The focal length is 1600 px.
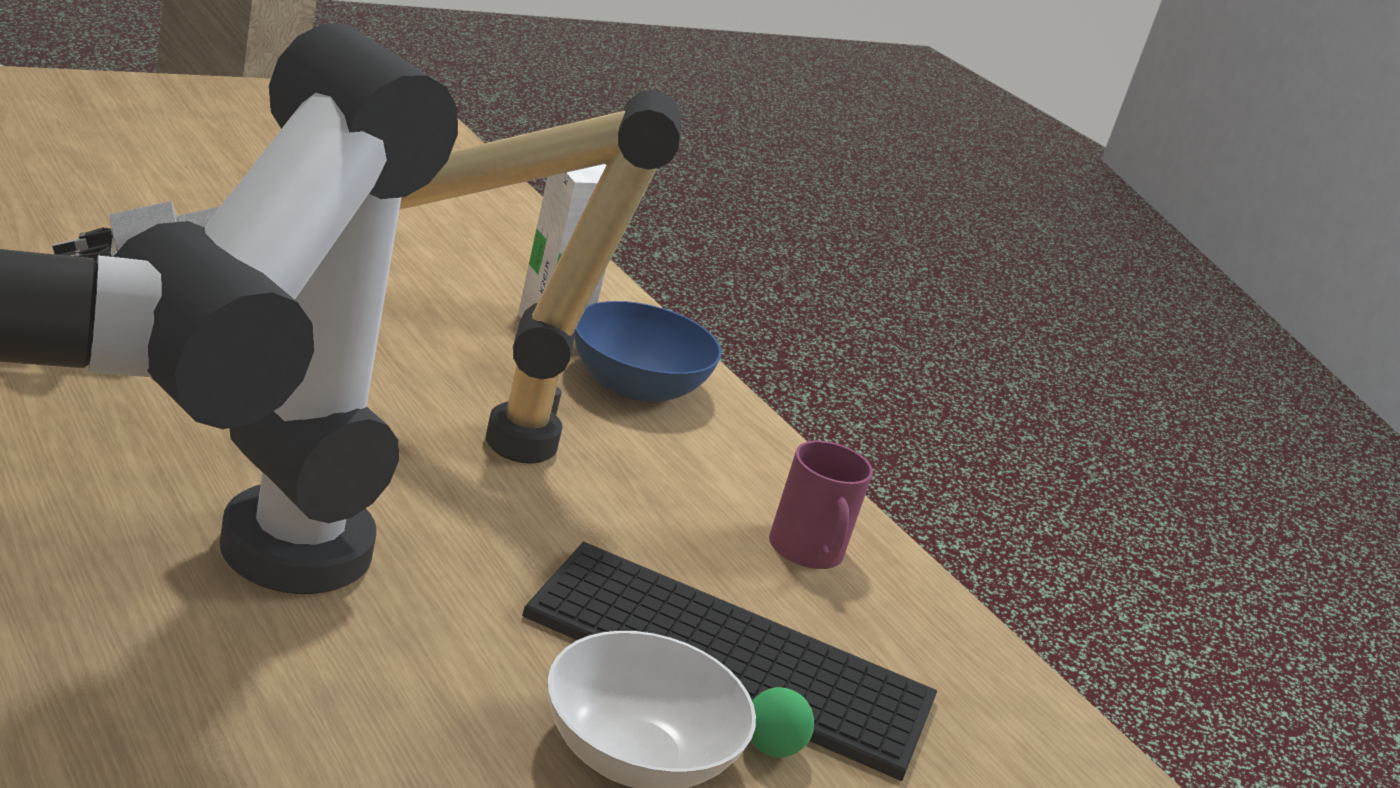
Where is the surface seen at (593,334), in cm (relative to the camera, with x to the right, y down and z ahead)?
(-12.4, -7.0, 187.2)

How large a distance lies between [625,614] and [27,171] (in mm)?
1036

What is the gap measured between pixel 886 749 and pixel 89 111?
4.759 ft

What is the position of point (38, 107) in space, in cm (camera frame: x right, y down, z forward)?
(-88.3, -38.2, 213.7)

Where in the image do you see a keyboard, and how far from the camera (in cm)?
[750,646], 142.9 cm

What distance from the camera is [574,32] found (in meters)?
6.406

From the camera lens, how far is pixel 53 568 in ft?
4.315

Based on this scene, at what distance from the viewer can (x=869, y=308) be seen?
463.5cm

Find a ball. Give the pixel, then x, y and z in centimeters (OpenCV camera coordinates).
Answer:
[782,722], at (6.7, 26.6, 129.8)

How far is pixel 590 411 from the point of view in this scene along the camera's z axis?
1.774 metres

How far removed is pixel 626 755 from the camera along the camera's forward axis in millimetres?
1280

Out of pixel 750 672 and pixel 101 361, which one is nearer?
pixel 101 361

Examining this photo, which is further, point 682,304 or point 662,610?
point 682,304

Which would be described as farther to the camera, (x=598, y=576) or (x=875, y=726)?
(x=598, y=576)

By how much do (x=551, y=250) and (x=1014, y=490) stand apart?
7.343 feet

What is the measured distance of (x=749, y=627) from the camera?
1.455 metres

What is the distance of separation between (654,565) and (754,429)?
33.7cm

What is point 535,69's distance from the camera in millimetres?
5852

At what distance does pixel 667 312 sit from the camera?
1.902m
